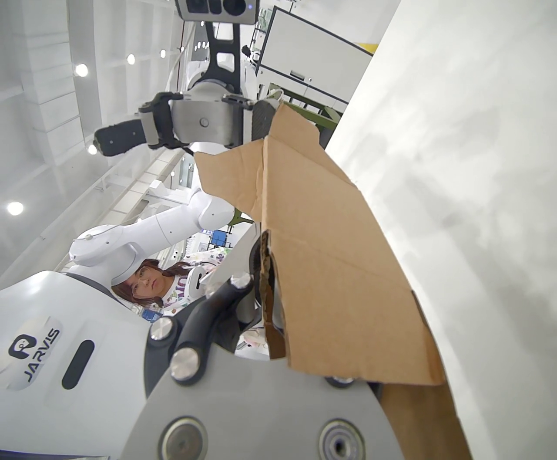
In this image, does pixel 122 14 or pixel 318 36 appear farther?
pixel 122 14

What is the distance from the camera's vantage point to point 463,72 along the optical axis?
226 mm

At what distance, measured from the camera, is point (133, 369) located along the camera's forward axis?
332 millimetres

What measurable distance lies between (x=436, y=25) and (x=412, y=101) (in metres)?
0.115

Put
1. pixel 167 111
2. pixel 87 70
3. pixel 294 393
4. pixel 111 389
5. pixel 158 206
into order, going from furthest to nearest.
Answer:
pixel 158 206
pixel 87 70
pixel 111 389
pixel 167 111
pixel 294 393

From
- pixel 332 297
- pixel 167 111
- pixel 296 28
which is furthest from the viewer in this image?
pixel 296 28

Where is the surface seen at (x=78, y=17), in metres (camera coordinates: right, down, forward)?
(-3.456, -3.531, 3.167)

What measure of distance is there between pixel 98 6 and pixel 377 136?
5.842 m

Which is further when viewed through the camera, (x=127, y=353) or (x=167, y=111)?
(x=127, y=353)

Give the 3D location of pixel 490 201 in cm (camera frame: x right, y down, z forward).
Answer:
(20.3, -1.5, 17.9)

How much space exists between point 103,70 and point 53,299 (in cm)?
565.0

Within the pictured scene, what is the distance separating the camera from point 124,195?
5.301m

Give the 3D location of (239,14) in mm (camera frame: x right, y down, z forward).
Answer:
(-27, -163, 158)

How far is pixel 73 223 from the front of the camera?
13.579 feet

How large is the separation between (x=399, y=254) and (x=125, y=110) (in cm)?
636.3

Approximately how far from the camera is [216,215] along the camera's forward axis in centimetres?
49.1

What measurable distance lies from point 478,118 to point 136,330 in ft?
1.962

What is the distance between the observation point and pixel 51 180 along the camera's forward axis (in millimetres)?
3668

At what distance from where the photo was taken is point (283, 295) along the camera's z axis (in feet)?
0.219

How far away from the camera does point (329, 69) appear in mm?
1270

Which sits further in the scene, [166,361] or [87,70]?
[87,70]

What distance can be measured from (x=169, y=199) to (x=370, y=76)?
5.961 metres

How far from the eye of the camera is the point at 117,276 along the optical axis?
47.5 cm
